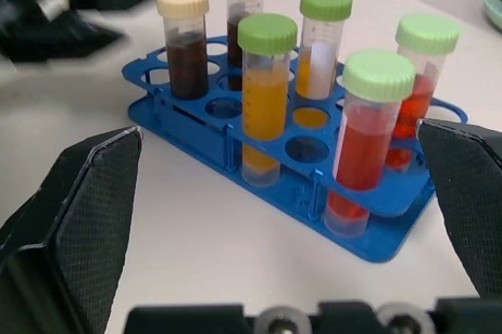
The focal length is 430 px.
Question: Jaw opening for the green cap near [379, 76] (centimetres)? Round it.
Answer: around 3 cm

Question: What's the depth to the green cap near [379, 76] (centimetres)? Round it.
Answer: around 21 cm

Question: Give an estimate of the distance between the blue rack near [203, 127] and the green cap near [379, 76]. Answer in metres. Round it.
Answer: around 0.14 m

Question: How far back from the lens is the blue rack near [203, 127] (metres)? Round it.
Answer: around 0.31 m

